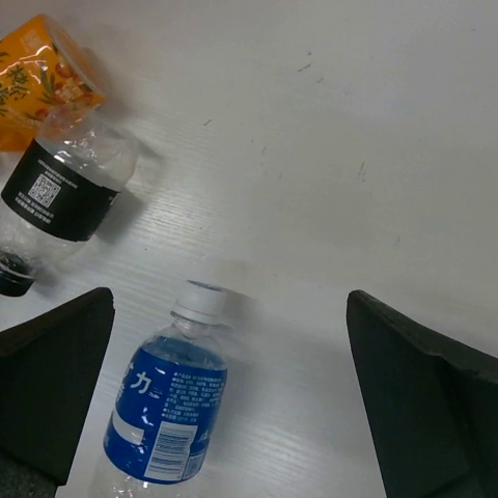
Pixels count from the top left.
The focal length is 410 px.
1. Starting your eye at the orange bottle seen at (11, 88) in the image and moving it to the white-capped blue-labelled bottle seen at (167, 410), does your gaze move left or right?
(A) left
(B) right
B
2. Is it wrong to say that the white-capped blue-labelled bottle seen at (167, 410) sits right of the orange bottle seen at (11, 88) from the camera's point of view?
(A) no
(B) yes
A
